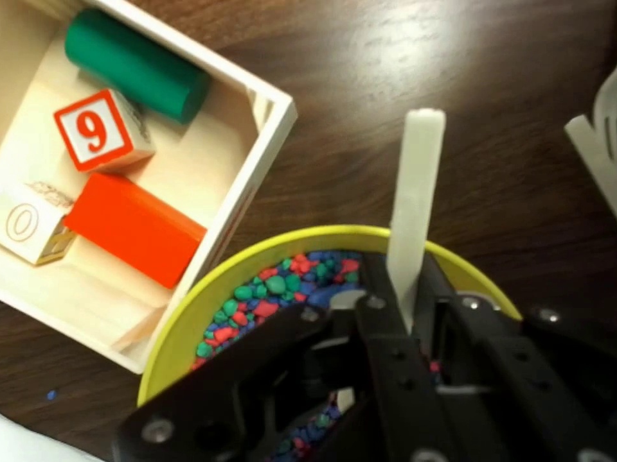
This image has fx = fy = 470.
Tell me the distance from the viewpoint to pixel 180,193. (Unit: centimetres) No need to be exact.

About 25 centimetres.

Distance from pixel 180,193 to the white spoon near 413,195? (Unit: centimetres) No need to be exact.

Somewhere around 14 centimetres.

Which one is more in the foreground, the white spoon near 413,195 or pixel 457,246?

The white spoon near 413,195 sits closer.

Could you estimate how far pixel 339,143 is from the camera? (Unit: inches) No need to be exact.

I'd estimate 10 inches.

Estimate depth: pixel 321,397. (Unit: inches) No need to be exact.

Around 5 inches.

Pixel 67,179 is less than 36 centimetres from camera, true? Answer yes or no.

Yes.

